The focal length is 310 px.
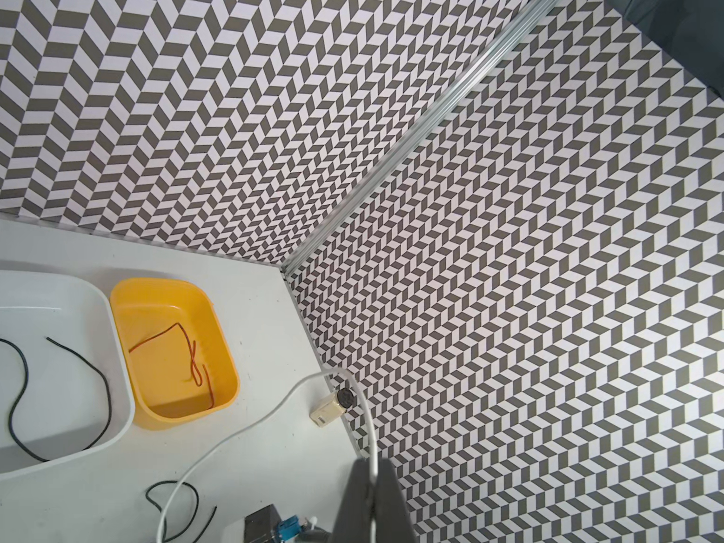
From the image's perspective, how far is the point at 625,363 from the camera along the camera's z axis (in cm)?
54.5

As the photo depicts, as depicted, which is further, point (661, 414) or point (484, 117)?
point (484, 117)

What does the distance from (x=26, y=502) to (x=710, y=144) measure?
1.08m

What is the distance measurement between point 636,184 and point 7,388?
1011 mm

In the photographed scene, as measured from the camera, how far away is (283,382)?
2.464 ft

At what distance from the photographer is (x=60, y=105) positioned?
1.555ft

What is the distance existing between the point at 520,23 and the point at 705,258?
551 mm

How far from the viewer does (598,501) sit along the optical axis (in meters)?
0.54

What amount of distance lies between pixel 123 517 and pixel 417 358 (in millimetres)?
592

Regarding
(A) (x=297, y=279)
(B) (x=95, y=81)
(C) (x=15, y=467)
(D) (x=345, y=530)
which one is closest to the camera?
(D) (x=345, y=530)

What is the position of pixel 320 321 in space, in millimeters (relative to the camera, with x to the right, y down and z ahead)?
(-119, 145, 921)

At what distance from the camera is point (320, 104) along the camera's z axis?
2.124 feet

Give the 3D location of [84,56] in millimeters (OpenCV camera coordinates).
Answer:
(-375, -268, 451)

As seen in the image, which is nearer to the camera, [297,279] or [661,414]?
[661,414]

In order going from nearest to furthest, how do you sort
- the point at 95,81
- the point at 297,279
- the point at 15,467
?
1. the point at 15,467
2. the point at 95,81
3. the point at 297,279

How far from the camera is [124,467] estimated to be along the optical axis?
43.2 cm

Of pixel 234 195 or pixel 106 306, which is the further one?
pixel 234 195

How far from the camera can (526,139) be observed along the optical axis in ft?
2.23

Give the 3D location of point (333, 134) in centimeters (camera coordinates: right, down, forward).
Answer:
(-5.9, -28.0, 71.7)

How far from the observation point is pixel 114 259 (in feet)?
2.00

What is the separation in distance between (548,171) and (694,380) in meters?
0.42

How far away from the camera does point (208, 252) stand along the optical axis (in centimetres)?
82.9

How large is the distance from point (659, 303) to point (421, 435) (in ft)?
1.73
